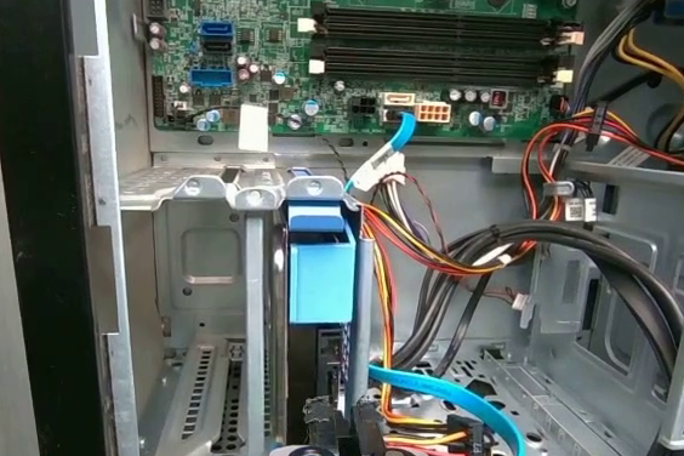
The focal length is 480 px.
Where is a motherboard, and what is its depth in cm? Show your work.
Pixel: (340, 39)
Edge pixels: (148, 44), (576, 44)
Apparent span = 576 - 148 = 428 px
Actual span ≈ 23.7 cm
Depth = focal length · actual span / apparent span = 480 · 23.7 / 428 = 26.6 cm
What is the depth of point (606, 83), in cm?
30.0
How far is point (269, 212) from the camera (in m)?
0.153
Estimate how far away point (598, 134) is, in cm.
25.4
